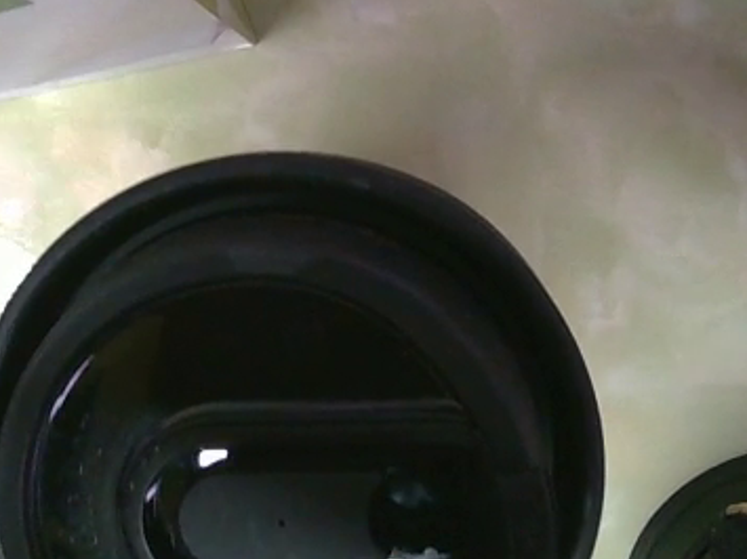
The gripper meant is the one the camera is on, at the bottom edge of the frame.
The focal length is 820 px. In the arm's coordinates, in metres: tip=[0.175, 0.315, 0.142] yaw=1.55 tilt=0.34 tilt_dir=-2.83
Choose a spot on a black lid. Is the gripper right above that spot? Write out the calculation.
Black lid: at (289, 425)
Going straight down, the gripper lands at: (328, 526)
Error right in the image ≈ -0.004 m
Error up in the image ≈ 0.012 m
Image right, in the arm's axes = (cos(yaw), sin(yaw)) = (cos(1.55), sin(1.55)) = (0.021, 1.000)
Image up, in the arm's axes = (-sin(yaw), cos(yaw)) = (-1.000, 0.021)
Move = error right * image right + error up * image up = -0.004 * (0.021, 1.000) + 0.012 * (-1.000, 0.021) = (-0.012, -0.004) m
Target = tip + move = (0.175, 0.315) + (-0.012, -0.004) = (0.163, 0.311) m
Distance to move = sqrt((-0.012)^2 + (-0.004)^2) = 0.013 m
Lined up (within 0.02 m)? 0.013 < 0.02, so yes
